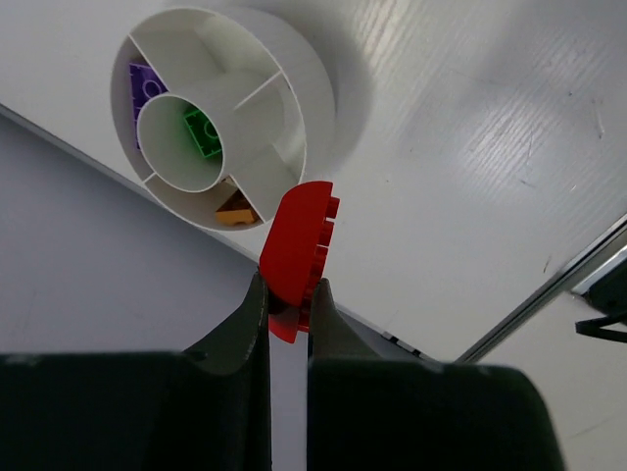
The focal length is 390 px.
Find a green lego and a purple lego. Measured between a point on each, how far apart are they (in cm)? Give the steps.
Green lego: at (201, 128), depth ≈ 27.5 cm
Purple lego: at (147, 85), depth ≈ 26.7 cm
Difference in the image plane ≈ 4.5 cm
Depth difference = 27.5 - 26.7 = 0.8 cm
Straight-line distance = sqrt(difference in the image plane^2 + depth difference^2) = sqrt(4.5^2 + 0.8^2) = 4.6 cm
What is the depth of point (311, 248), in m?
0.149
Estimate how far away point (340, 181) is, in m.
0.345
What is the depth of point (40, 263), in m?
0.368
